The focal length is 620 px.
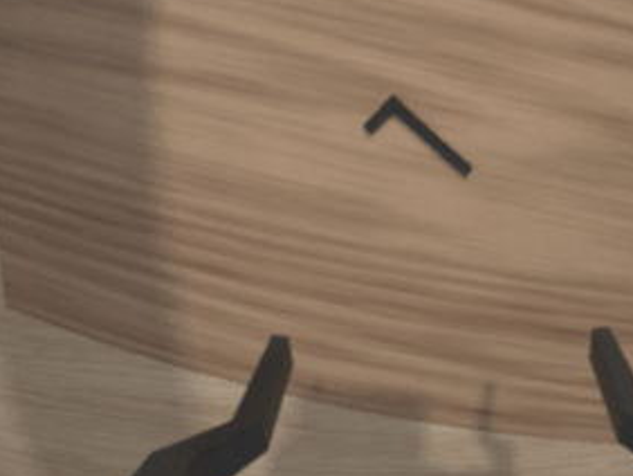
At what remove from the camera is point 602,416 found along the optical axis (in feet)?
0.959

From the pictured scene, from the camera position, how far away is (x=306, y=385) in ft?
1.009

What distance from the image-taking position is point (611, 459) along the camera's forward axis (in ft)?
1.013

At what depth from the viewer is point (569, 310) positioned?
0.263m

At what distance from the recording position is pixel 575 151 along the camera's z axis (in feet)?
0.745

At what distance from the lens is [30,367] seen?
34.5cm

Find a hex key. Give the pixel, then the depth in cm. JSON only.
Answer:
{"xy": [418, 131], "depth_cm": 22.9}

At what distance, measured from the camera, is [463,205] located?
0.808 ft

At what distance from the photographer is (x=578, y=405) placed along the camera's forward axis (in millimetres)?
290
